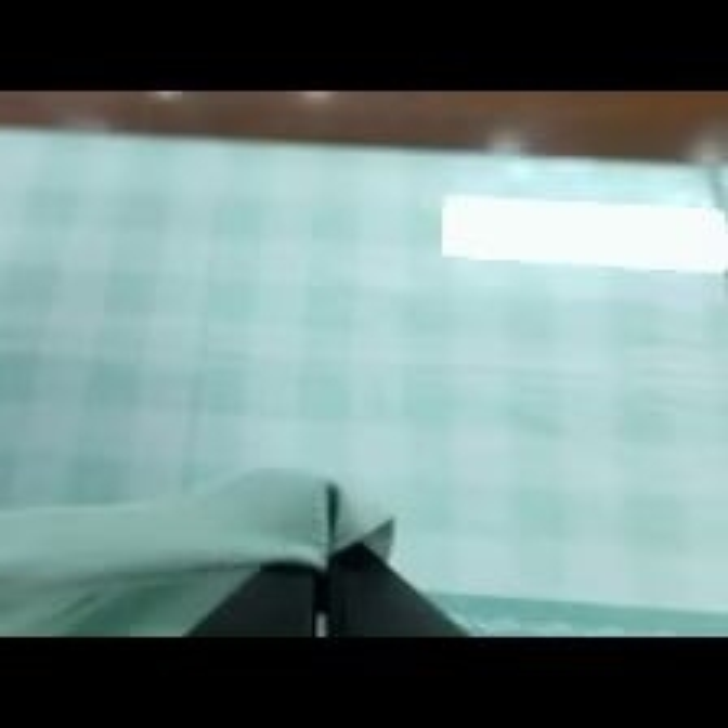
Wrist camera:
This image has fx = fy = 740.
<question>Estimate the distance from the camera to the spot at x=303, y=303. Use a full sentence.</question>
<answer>From the look of it, the spot at x=303, y=303 is 59.5 cm from the camera.</answer>
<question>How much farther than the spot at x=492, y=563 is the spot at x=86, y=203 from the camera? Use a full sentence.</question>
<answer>The distance from the camera to the spot at x=86, y=203 exceeds that to the spot at x=492, y=563 by 11.6 cm.</answer>
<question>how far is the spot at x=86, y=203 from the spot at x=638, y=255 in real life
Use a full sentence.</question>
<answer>The spot at x=638, y=255 and the spot at x=86, y=203 are 46.2 cm apart.</answer>
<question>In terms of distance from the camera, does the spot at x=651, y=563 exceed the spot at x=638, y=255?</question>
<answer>no</answer>
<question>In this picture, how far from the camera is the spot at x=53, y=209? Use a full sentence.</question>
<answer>The spot at x=53, y=209 sits 62.9 cm from the camera.</answer>
